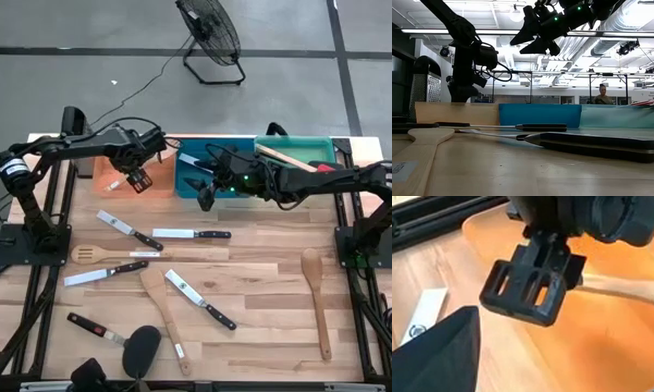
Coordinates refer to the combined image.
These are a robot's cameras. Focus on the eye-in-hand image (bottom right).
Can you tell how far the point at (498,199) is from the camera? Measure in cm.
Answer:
56.2 cm, roughly.
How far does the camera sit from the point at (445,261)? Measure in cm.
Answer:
Looks like 50.0 cm.
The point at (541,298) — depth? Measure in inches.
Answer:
Depth: 12.1 in.
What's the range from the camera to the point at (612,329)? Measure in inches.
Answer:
Roughly 15.5 in.
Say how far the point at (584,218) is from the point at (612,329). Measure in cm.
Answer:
The distance is about 16.3 cm.
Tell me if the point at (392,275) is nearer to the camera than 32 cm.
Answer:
no
